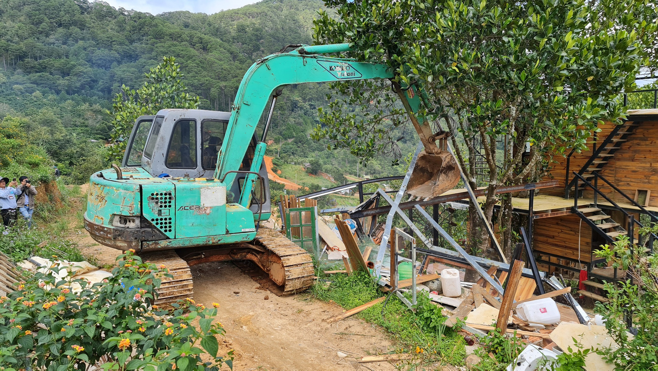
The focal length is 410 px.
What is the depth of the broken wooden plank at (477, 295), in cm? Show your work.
Edges: (474, 283), (479, 306)
True span ≈ 34.3 cm
Span in the image = sqrt((479 - 474)^2 + (306 - 283)^2) = 24 px
Depth = focal length * true span / span in the image = 410 * 34.3 / 24 = 586.0 cm
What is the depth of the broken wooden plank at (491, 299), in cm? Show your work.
Edges: (479, 288), (500, 307)
True span ≈ 41.9 cm
Span in the image = sqrt((500 - 479)^2 + (307 - 288)^2) = 28 px
Depth = focal length * true span / span in the image = 410 * 41.9 / 28 = 613.5 cm
